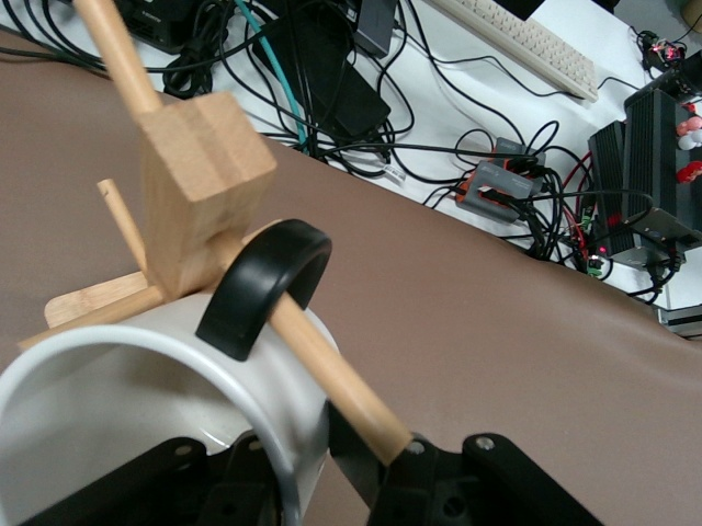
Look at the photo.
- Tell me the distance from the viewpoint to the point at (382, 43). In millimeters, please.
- 611 mm
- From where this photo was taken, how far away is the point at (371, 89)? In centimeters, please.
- 56.2 cm
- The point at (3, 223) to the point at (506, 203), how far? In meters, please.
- 0.547 m
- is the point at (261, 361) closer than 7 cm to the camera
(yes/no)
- No
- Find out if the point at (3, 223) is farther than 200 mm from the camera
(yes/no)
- Yes
